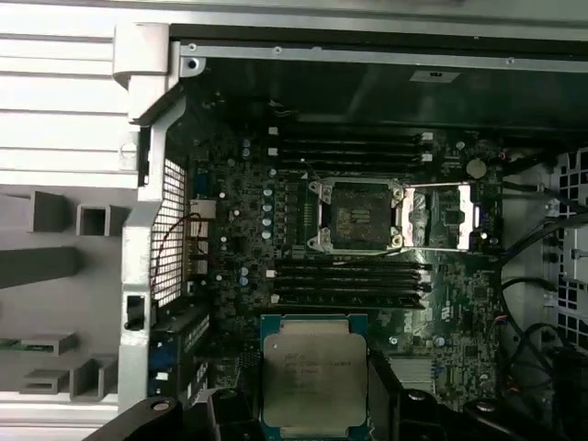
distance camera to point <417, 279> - 35.3 cm
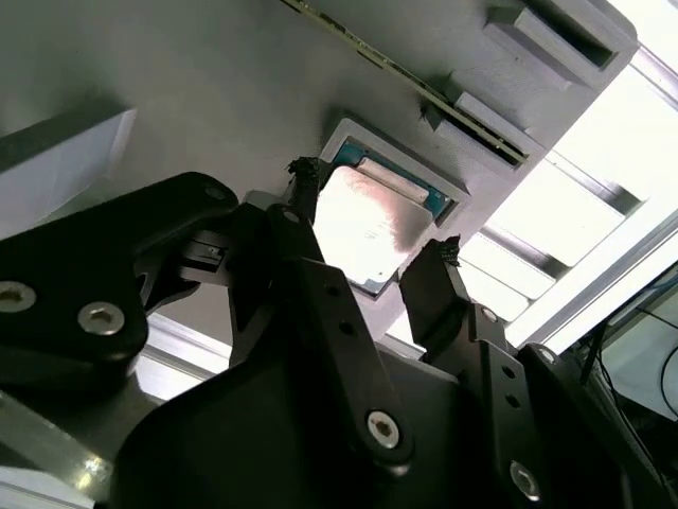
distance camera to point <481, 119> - 13.2 cm
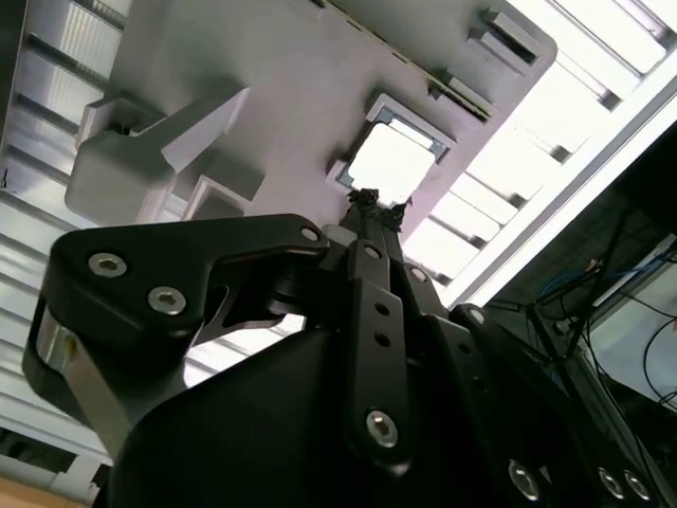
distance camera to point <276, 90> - 25.3 cm
